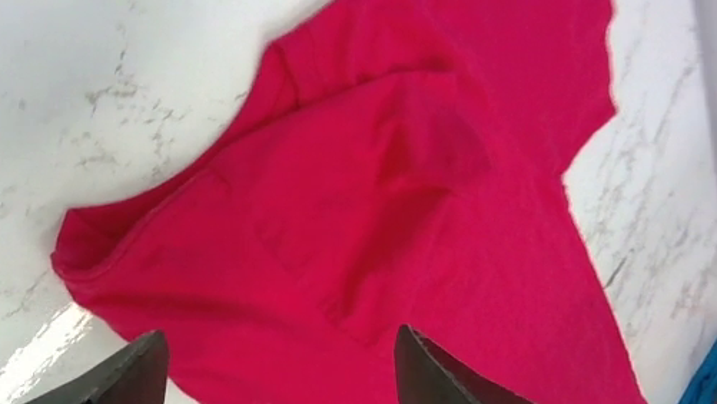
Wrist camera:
fingers to the red cloth @ 379,191 forward along the gripper's pointing direction (inches) ... 7.2
